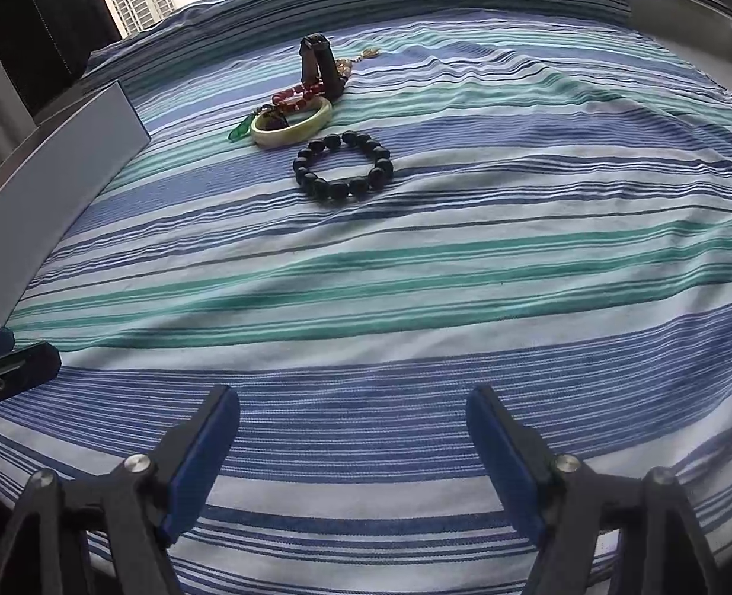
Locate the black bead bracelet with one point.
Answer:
(344, 165)

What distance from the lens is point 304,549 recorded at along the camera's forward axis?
11.6cm

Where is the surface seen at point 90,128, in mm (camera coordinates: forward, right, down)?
(296, -316, -194)

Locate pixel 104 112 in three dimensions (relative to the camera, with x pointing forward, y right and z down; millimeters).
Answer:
(305, -307, -217)

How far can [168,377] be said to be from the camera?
0.173m

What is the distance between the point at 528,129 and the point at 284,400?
248mm

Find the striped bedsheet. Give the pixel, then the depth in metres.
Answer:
[476,294], 0.170 metres

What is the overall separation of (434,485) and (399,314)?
80 mm

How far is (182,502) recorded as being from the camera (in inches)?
2.63

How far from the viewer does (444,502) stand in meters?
0.120

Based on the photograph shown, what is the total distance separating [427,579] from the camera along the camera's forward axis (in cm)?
10.2

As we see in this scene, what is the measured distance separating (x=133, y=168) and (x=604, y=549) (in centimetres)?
51.2

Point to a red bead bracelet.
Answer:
(298, 96)

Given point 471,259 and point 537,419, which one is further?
point 471,259

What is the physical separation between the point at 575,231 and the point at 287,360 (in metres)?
0.170

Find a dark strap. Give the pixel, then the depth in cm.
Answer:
(319,60), 28.6 cm

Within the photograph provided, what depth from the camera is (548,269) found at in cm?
16.9

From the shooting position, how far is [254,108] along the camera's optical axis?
357 millimetres

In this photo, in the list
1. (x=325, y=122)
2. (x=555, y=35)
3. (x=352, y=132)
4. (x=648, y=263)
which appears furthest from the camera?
(x=555, y=35)

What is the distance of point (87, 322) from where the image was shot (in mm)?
212

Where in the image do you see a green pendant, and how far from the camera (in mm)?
(239, 133), 315 mm

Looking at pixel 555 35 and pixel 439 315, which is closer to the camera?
pixel 439 315
